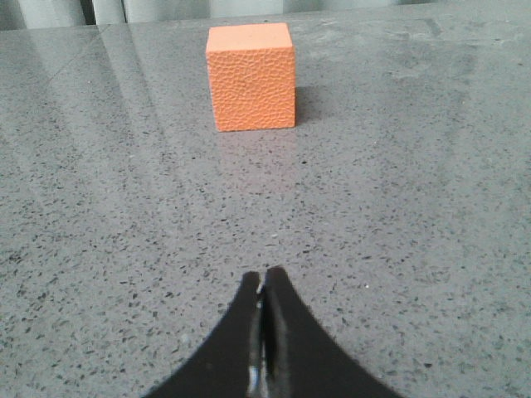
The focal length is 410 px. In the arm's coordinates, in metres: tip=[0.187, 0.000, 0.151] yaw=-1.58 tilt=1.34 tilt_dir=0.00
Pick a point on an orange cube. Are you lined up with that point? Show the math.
Orange cube: pixel (250, 76)
Where the gripper would land, going straight down: (282, 395)
Offset right in the image ≈ -0.011 m
Offset up in the image ≈ 0.199 m
Image right, in the arm's axes = (cos(yaw), sin(yaw)) = (cos(-1.58), sin(-1.58)) = (-0.009, -1.000)
Image up, in the arm's axes = (-sin(yaw), cos(yaw)) = (1.000, -0.009)
Move = offset right · image right + offset up · image up = -0.011 · (-0.009, -1.000) + 0.199 · (1.000, -0.009) = (0.199, 0.009) m
New position = tip + move = (0.187, 0.000) + (0.199, 0.009) = (0.386, 0.009) m
Distance to move = √(0.199² + 0.009²) = 0.199 m
Lined up (within 0.02 m)? 0.199 ≥ 0.02, so no
